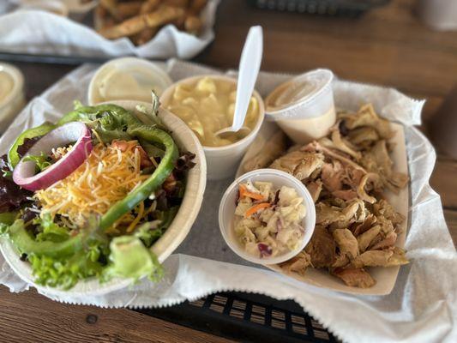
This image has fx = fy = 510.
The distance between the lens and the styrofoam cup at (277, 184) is 0.428 m.
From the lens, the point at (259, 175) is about 0.427 m away.
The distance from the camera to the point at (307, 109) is 0.455 m.
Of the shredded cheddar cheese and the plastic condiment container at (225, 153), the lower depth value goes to the shredded cheddar cheese.
